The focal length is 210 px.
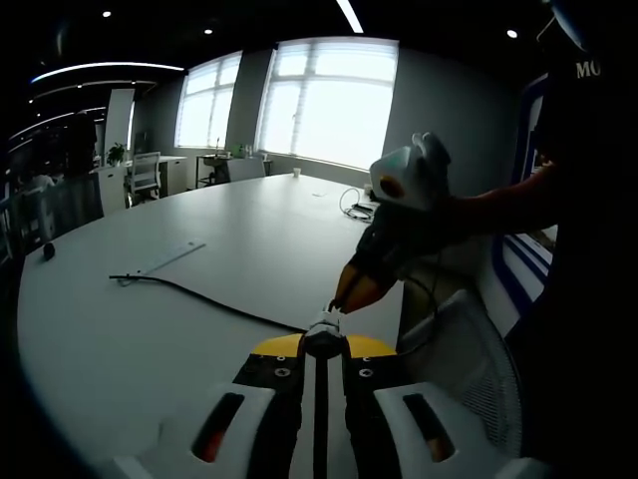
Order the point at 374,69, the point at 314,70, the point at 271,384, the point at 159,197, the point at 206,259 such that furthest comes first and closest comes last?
the point at 159,197
the point at 314,70
the point at 374,69
the point at 206,259
the point at 271,384

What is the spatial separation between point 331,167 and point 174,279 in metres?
2.39

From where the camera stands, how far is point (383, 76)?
6.170 feet

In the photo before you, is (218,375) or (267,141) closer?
(218,375)

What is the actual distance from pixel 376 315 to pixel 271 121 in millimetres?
2990

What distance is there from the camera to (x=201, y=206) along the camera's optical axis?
2.855 feet

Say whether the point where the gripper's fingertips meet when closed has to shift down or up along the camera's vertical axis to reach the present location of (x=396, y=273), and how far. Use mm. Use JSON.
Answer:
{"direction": "up", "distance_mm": 26}

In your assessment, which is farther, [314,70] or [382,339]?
[314,70]

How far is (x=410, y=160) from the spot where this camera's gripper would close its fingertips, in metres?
0.17

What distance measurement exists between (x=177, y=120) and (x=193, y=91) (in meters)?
0.74

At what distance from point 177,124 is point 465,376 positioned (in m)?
5.28

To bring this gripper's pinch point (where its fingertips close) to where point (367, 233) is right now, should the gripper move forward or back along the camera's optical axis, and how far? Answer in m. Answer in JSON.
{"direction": "forward", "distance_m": 0.136}

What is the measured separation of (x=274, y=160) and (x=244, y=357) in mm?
2856

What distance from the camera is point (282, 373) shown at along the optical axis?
7.4 centimetres

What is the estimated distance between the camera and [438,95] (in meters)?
1.66

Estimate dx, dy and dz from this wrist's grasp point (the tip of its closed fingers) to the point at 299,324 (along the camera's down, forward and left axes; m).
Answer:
(0.101, 0.266, 0.048)

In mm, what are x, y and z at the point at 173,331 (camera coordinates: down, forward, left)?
(162, 285, 268)

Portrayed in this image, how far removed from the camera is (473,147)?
169.9cm

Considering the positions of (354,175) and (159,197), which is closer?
(354,175)

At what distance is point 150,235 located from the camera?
54.5 cm

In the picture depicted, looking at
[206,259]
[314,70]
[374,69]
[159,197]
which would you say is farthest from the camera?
[159,197]

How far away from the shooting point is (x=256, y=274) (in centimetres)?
50.1

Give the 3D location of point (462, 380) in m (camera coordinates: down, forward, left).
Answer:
(0.196, 0.199, -0.197)

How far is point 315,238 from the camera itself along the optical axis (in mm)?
766

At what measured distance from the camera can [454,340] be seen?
26.4 cm

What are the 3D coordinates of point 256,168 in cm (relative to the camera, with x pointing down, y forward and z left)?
(-65.0, 172.3, 58.2)

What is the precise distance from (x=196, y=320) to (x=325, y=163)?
2489 millimetres
